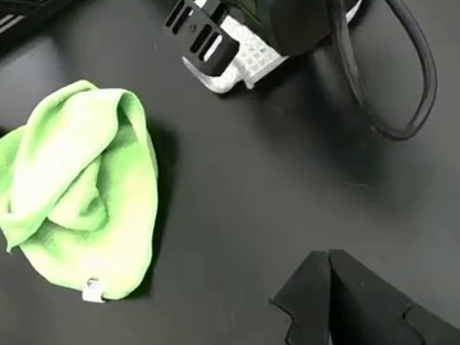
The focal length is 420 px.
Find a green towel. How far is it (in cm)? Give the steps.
Position in the image: (63, 185)
Edges: (42, 274), (103, 90)
Apparent size = sqrt((103 - 42)**2 + (274 - 90)**2) = 194 px
True size ~ 17.5 cm
Distance from the camera = focal length * true size / apparent size = 420 * 17.5 / 194 = 37.9 cm
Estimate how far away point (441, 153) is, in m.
0.303
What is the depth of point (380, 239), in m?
0.299
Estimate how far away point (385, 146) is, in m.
0.318
